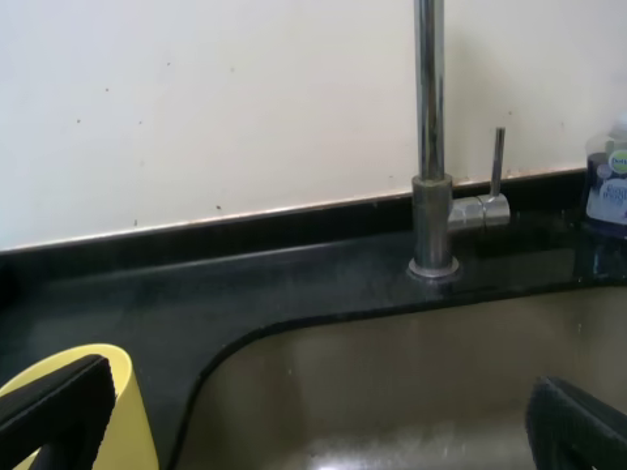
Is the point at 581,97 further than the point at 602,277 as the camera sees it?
Yes

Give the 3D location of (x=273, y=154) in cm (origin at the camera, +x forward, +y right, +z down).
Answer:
(47.7, -4.4, -8.9)

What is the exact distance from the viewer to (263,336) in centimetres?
37.8

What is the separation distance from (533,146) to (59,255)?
566 millimetres

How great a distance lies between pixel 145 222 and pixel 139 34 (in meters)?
0.203

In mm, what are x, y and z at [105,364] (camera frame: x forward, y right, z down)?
(96, -47, 29)

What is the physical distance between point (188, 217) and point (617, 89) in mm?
501

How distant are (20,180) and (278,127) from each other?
11.73 inches

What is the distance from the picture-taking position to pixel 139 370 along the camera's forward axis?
362 mm

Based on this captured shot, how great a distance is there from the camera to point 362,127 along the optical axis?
1.531ft

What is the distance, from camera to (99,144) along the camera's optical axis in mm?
468

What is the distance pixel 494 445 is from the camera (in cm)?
42.0

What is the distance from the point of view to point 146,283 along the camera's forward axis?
0.493m

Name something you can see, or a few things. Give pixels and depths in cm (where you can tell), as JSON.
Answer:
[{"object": "faucet", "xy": [429, 144], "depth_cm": 37.8}, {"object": "yellow cup", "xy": [131, 431]}]

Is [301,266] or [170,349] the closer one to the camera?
[170,349]

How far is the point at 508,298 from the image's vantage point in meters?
0.389

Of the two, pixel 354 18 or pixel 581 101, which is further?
pixel 581 101

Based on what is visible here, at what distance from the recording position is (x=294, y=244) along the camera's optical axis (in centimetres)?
50.6
